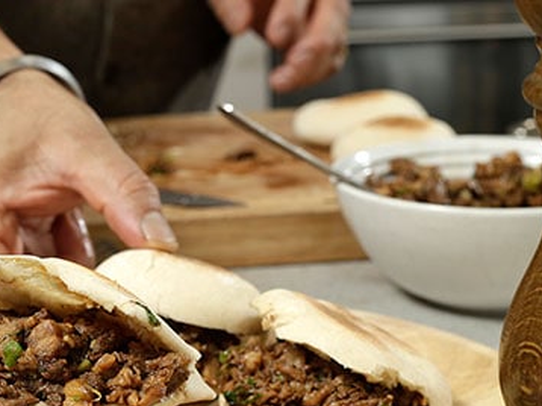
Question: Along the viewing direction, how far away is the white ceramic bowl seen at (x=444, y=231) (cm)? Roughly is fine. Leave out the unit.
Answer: 97

